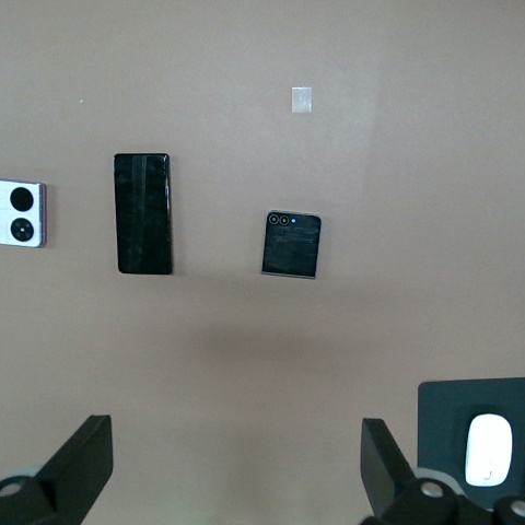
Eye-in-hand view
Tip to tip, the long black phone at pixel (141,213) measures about 0.156 m.
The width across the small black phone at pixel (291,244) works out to 0.071 m.
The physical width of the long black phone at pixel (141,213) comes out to 0.073 m.
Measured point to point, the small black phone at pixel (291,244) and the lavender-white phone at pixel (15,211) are 0.365 m apart.
